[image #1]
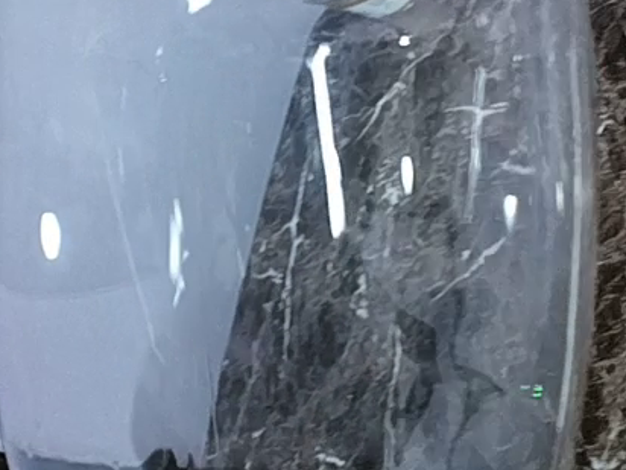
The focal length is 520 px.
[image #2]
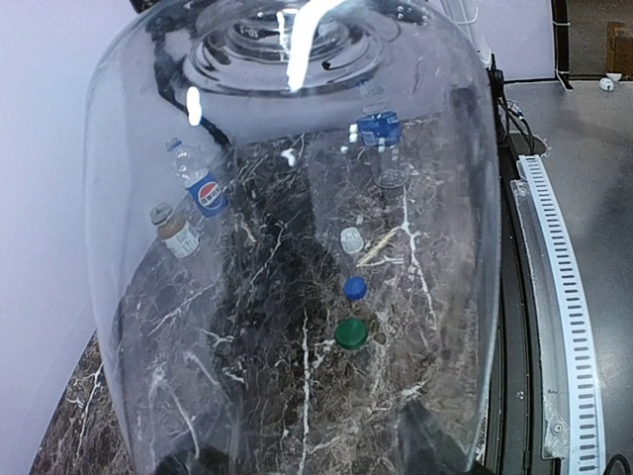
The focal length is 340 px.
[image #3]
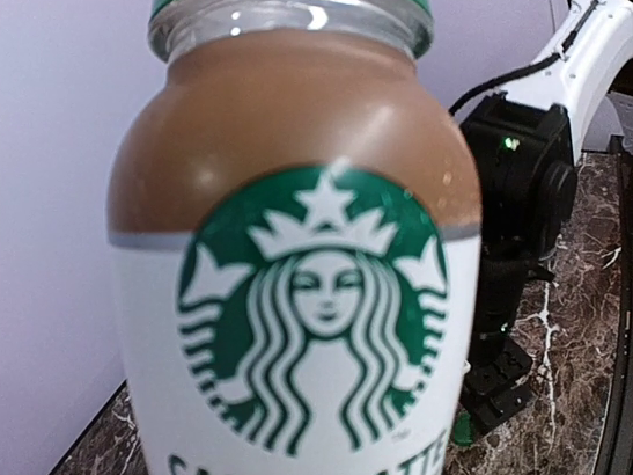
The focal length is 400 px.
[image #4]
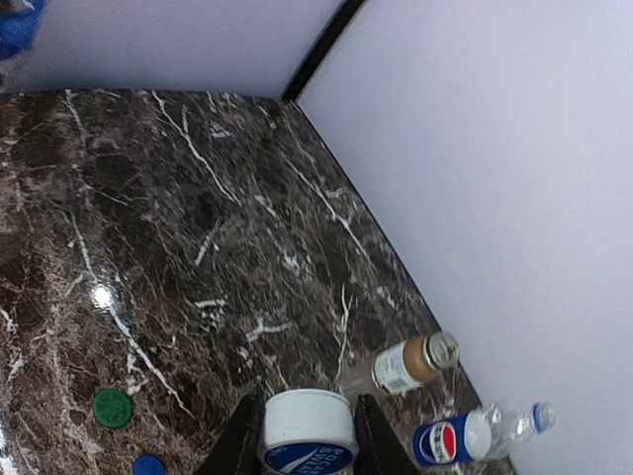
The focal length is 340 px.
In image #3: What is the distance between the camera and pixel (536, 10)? approx. 24.2 inches
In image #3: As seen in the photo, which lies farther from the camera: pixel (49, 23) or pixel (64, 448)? pixel (64, 448)
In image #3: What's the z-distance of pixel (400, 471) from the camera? approx. 2.2 inches
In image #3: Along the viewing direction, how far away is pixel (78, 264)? approx. 22.3 inches
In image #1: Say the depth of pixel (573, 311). approx. 13.0 inches
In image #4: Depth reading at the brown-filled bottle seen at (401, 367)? approx. 12.9 inches
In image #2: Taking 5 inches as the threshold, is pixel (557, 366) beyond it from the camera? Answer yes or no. yes
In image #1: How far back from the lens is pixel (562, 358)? approx. 12.7 inches
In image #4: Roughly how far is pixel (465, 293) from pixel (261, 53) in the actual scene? approx. 25.4 inches
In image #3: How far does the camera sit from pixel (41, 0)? approx. 17.0 inches
